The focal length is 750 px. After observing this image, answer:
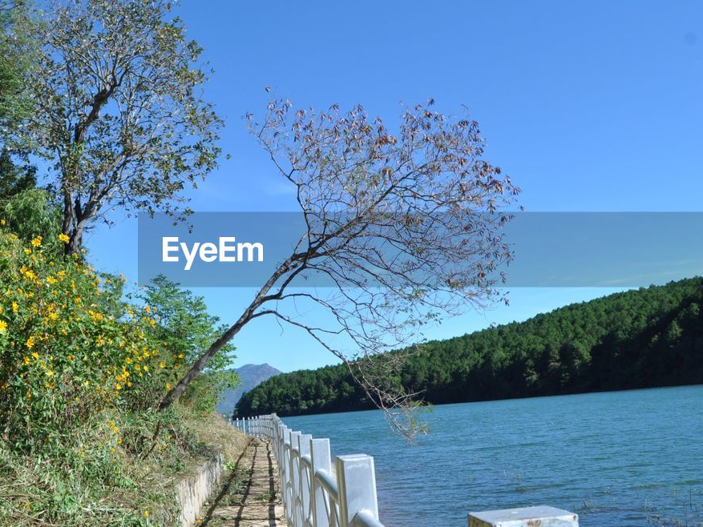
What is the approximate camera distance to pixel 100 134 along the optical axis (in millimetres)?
16058

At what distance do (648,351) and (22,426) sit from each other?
8003cm

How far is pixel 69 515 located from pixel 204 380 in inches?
445

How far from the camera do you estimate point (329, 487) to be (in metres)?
3.76

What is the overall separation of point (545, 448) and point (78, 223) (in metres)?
19.2

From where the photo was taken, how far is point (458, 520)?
13.4 metres

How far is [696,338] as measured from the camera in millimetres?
73733

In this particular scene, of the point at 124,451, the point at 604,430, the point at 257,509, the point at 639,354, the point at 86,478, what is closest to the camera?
the point at 86,478

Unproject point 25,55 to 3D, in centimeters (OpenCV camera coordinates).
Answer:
(-783, -500, 1738)

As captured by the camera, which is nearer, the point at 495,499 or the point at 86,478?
the point at 86,478

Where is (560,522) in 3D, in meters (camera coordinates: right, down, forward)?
(0.36, 0.45, 1.36)

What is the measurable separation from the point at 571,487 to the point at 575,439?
551 inches

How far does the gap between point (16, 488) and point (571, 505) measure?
42.4ft

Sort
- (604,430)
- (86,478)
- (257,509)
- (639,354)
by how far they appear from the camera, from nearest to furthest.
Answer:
1. (86,478)
2. (257,509)
3. (604,430)
4. (639,354)

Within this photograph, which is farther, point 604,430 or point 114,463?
point 604,430

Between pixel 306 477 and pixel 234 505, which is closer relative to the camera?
pixel 306 477

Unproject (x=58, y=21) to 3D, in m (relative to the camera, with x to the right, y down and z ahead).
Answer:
(-6.26, -5.19, 15.54)

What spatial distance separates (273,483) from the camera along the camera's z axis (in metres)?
13.5

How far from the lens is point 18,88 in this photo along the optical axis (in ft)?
57.6

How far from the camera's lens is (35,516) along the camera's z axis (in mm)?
4293

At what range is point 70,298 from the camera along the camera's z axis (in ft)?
19.5

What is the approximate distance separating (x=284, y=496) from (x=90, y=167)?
908 centimetres

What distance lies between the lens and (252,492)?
12.0 meters
